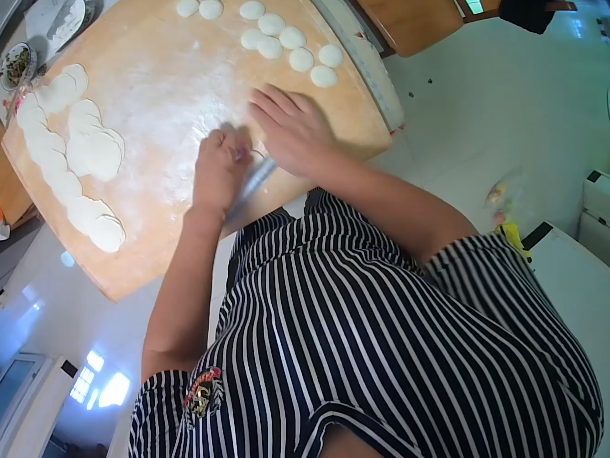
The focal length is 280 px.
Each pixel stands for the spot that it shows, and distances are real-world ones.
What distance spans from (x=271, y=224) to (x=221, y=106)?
0.23 metres

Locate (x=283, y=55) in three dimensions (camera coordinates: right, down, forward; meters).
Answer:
(-0.024, -0.288, 0.398)

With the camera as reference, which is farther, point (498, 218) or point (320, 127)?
point (498, 218)

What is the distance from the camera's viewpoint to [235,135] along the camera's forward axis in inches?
15.85

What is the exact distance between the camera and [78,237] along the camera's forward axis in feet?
1.49

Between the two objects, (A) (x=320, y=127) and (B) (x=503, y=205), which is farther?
(B) (x=503, y=205)

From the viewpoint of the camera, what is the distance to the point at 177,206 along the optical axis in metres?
0.48

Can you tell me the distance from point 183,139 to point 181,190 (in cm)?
9.3

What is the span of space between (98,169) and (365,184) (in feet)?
1.55

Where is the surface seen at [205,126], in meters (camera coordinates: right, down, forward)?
(-0.161, -0.175, 0.427)

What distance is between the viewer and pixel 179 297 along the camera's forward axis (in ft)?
1.00

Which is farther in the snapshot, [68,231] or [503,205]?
[503,205]

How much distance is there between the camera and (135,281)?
1.724 feet

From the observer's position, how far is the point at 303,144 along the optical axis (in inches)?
15.96

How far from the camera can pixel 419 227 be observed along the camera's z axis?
0.31m

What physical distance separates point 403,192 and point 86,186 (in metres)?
0.56

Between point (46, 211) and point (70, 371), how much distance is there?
7.237 ft

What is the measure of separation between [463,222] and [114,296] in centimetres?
69.4

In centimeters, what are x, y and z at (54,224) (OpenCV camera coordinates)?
(-55.5, -2.4, 44.2)

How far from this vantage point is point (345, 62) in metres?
0.42

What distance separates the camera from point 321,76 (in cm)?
41.8
